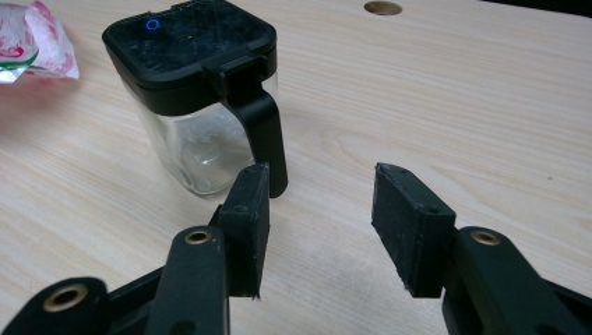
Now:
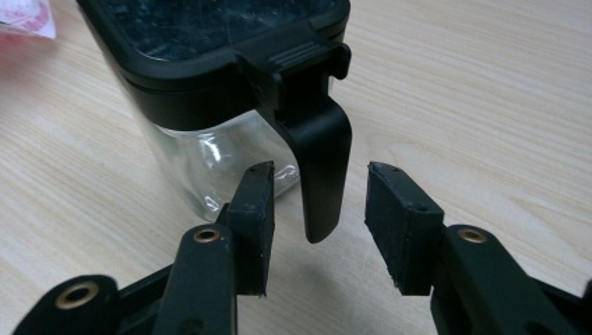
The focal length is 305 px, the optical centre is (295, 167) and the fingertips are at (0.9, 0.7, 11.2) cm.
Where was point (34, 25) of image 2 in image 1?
[61, 71]
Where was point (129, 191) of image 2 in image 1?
[138, 181]
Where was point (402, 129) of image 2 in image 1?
[349, 124]
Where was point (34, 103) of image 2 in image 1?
[64, 126]
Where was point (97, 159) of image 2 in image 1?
[113, 161]
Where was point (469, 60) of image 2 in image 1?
[406, 71]
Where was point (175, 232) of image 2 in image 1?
[173, 205]
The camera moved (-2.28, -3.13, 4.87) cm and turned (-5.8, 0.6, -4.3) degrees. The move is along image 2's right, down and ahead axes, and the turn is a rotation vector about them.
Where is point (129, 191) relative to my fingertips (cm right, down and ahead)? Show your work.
Match in image 1: (138, 181)
Lens distortion: small
With the camera's turn undone = (138, 181) rotated by (5.8, -0.6, 4.3) degrees = (134, 138)
Shift in y = 138 - 191 = -53 px
Pixels from centre = 138 - 167 = -29 px
Depth = (focal length × move down - pixels from centre × move ahead) / shift = (305 × (-3.13) - (-29) × 4.87) / (-53) = (-954.65 - (-141.23)) / (-53) = -813.42 / (-53) = 15.3 cm
Right of the camera = (x - centre x) × depth / focal length = (129 - 295) × 15.3 / 305 = -8.3 cm
Down from the camera = (y - centre y) × depth / focal length = (191 - 167) × 15.3 / 305 = 1.2 cm
Offset = (right, down, depth) - fingertips = (-8.3, 1.2, 15.3) - (0.9, 0.7, 11.2) = (-9.2, 0.5, 4.1) cm
Between the fingers? no
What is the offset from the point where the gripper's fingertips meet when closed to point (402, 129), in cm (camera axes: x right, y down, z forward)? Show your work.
Match in image 1: (349, 124)
Lens distortion: small
With the camera's turn undone = (349, 124) rotated by (5.8, -0.6, 4.3) degrees = (351, 96)
Shift in x = 351 - 402 = -51 px
Pixels from centre = 351 - 295 = 56 px
Depth = (focal length × move right - pixels from centre × move ahead) / shift = (305 × (-2.28) - 56 × 4.87) / (-51) = (-695.4 - 272.72) / (-51) = -968.12 / (-51) = 19.0 cm
Right of the camera = (x - centre x) × depth / focal length = (402 - 295) × 19.0 / 305 = 6.7 cm
Down from the camera = (y - centre y) × depth / focal length = (129 - 167) × 19.0 / 305 = -2.4 cm
Offset = (right, down, depth) - fingertips = (6.7, -2.4, 19.0) - (0.9, 0.7, 11.2) = (5.8, -3.1, 7.8) cm
Between the fingers? no
